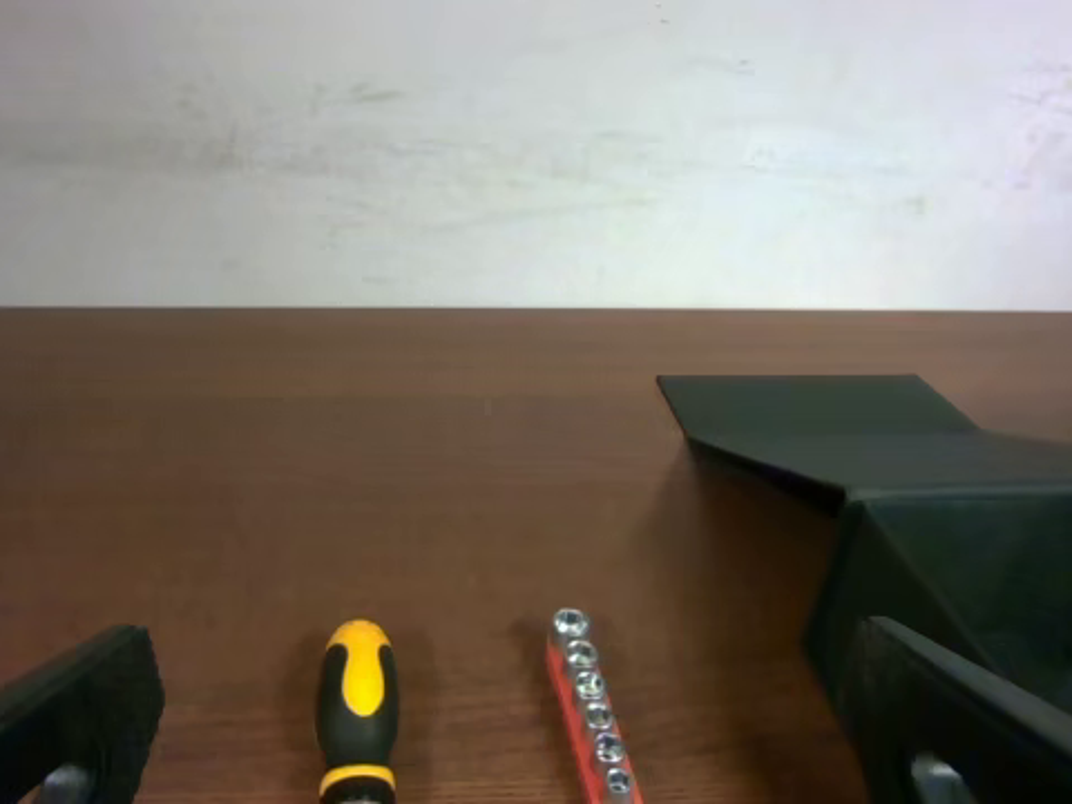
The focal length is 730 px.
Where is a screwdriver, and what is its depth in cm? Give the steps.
Location: (358, 695)
Edge pixels: (316, 711), (398, 711)
Size in the image = 398 − 316 = 82 px
True size ≈ 2.8 cm
Distance from the camera = focal length × true size / size in the image = 730 × 2.8 / 82 = 24.9 cm
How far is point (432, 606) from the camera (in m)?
0.329
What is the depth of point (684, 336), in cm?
59.5
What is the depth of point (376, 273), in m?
0.598
